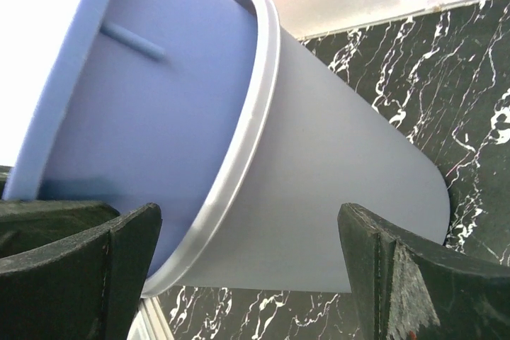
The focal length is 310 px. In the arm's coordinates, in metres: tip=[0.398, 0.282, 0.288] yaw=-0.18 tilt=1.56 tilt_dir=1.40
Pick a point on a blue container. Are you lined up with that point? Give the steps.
Blue container: at (134, 120)
Going straight down, the gripper lands at: (454, 308)
Error right in the image: about -0.008 m
Error up in the image: about 0.024 m
Image right, in the arm's axes = (cos(yaw), sin(yaw)) = (cos(-0.18), sin(-0.18)) = (0.984, -0.179)
Image up, in the arm's axes = (-sin(yaw), cos(yaw)) = (0.179, 0.984)
Move = error right * image right + error up * image up = -0.008 * (0.984, -0.179) + 0.024 * (0.179, 0.984) = (-0.004, 0.025) m
Target = tip + move = (0.398, 0.282) + (-0.004, 0.025) = (0.394, 0.307) m
Distance to move = sqrt((-0.004)^2 + 0.025^2) = 0.025 m
Lined up (within 0.02 m)? 0.025 >= 0.02, so no
